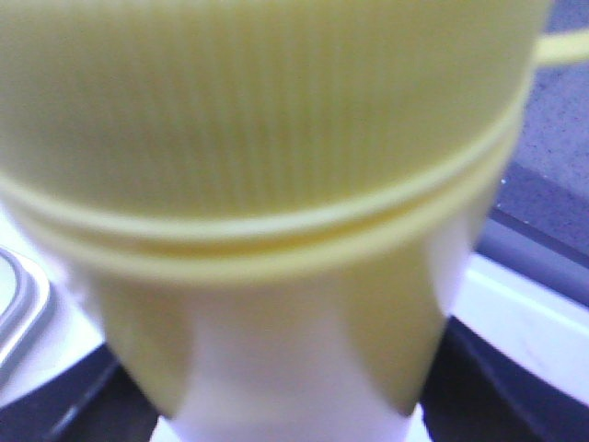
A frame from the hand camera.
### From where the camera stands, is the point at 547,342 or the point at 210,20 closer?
point at 210,20

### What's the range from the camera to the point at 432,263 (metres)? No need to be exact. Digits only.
0.07

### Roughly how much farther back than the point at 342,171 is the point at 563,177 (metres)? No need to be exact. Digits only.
0.24

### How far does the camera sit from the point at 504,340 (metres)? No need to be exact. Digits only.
0.32

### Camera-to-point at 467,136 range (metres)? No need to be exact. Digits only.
0.06

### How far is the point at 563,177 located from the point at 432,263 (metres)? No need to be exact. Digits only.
0.27

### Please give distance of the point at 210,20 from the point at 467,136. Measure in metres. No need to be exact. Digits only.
0.04

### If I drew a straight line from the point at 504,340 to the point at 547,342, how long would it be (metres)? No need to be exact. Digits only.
0.04

